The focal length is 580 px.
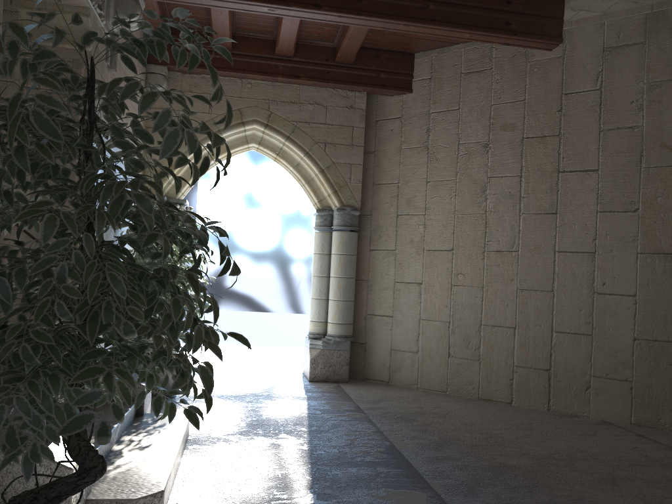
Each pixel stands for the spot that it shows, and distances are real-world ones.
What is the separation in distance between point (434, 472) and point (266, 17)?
4120 mm

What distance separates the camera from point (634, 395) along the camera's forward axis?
458 centimetres

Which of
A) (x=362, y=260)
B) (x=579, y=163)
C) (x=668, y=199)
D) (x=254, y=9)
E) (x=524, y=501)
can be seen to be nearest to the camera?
(x=524, y=501)

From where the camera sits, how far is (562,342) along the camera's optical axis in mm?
4911

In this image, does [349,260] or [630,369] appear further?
[349,260]

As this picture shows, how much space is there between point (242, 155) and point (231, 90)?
1.89 m

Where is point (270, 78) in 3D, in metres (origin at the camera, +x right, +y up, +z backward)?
(-0.64, 1.94, -5.63)

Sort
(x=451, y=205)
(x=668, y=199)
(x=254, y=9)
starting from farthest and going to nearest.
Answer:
(x=451, y=205)
(x=668, y=199)
(x=254, y=9)

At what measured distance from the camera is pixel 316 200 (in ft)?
19.6

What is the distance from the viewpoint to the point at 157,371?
1.55 meters

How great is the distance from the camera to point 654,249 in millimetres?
4541

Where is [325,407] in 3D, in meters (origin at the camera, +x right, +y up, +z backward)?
(-0.08, -1.02, -4.61)

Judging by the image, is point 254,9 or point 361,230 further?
point 361,230

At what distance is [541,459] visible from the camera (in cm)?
348

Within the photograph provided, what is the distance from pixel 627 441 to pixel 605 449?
356 millimetres

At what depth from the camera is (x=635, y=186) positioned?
463 cm

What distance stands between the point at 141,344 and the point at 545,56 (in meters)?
4.82

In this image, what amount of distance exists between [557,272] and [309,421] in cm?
248

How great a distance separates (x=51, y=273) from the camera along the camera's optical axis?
4.04 ft

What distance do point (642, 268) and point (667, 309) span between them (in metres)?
0.36

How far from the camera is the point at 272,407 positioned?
4.53m

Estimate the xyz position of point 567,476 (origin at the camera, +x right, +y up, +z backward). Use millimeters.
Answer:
(1270, -1082, -3183)

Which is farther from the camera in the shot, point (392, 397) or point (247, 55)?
point (247, 55)
